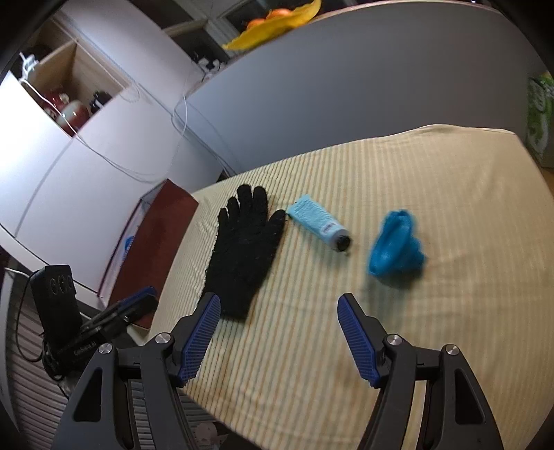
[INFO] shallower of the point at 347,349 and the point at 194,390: the point at 347,349
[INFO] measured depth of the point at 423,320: 13.8 cm
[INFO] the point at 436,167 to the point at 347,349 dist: 22.6 cm
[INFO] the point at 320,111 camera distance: 49.6 cm
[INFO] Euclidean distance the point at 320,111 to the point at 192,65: 62.1 cm
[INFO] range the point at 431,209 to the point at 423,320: 11.2 cm
